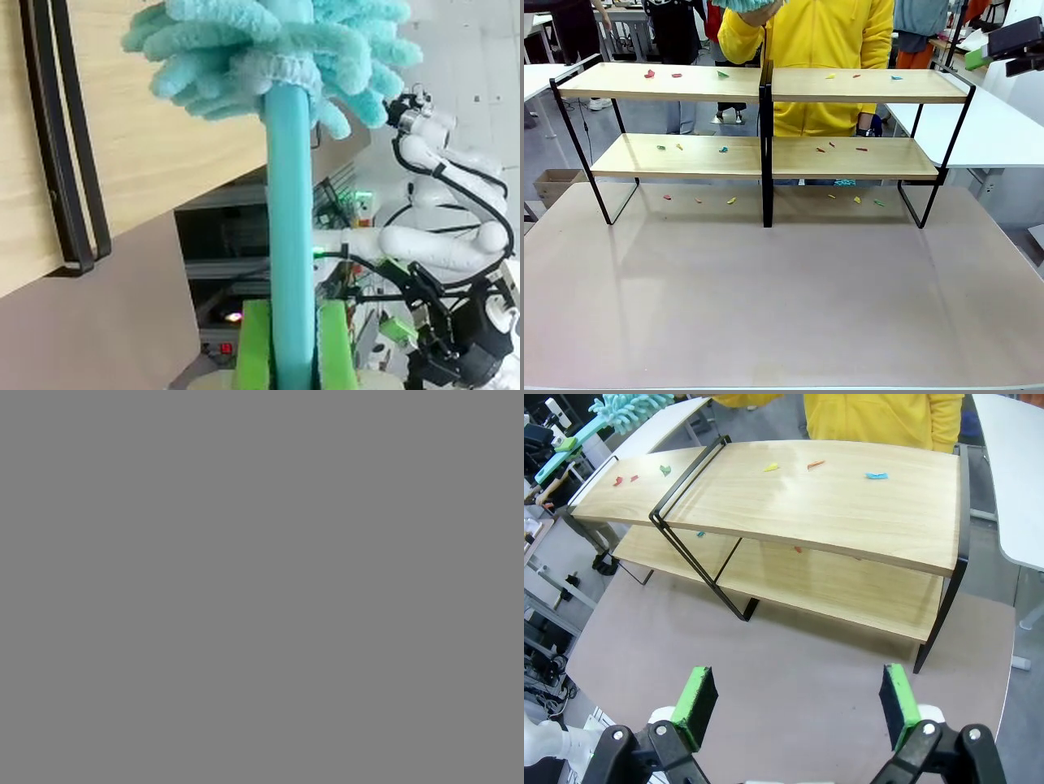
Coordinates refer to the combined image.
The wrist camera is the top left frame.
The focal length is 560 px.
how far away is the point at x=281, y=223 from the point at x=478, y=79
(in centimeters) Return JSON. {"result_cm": 354.3}
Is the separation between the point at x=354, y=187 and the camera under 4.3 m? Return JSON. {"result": true}
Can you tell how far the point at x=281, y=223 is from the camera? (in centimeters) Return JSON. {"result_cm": 12.8}
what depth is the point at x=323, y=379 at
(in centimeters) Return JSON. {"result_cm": 11.6}
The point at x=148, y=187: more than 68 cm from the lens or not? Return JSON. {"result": false}
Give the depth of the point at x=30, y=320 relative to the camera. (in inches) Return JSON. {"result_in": 26.7}
